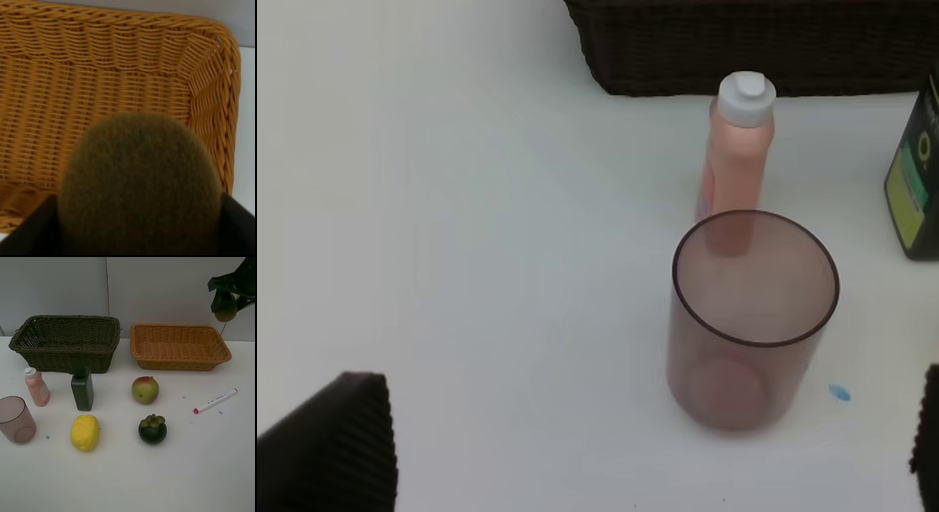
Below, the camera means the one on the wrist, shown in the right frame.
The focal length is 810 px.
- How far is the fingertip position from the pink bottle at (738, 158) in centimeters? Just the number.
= 28.7
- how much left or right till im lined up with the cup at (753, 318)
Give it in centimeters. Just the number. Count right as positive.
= 5.3
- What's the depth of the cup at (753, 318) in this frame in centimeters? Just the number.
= 37.8
